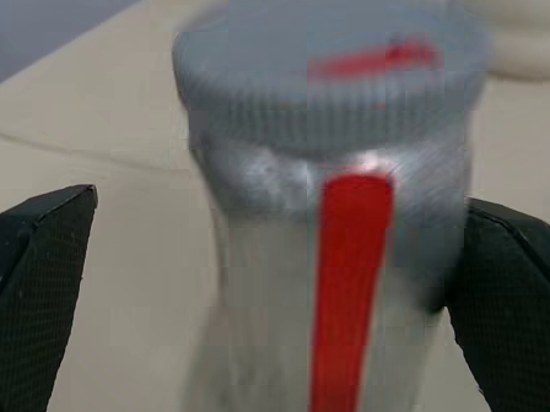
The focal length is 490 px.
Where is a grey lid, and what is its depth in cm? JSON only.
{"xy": [268, 74], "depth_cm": 6.3}
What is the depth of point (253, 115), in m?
0.065
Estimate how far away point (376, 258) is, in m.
0.069
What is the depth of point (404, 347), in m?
0.082
